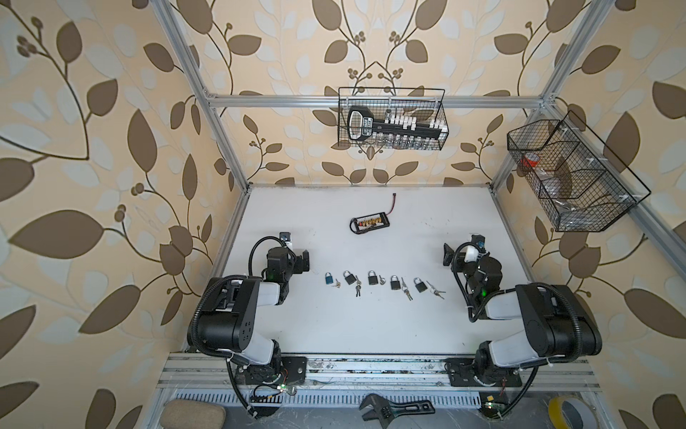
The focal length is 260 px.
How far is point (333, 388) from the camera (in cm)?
73.1
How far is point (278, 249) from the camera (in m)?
0.769
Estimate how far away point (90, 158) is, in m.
0.549
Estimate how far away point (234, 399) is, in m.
0.716
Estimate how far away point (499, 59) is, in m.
0.838
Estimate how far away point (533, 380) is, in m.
0.702
